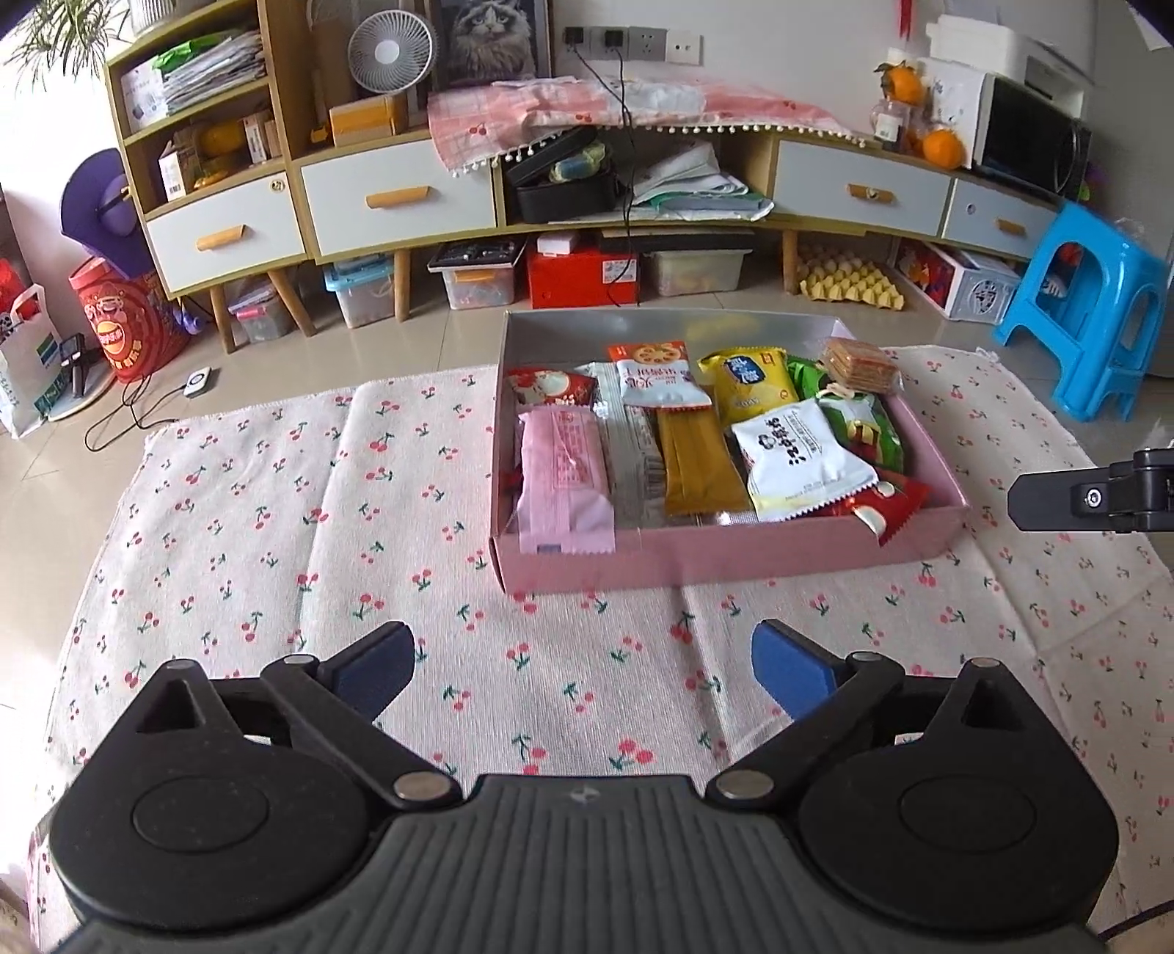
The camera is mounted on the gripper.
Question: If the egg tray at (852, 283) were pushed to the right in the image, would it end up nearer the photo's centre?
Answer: no

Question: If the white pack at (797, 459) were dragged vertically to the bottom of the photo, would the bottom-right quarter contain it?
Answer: yes

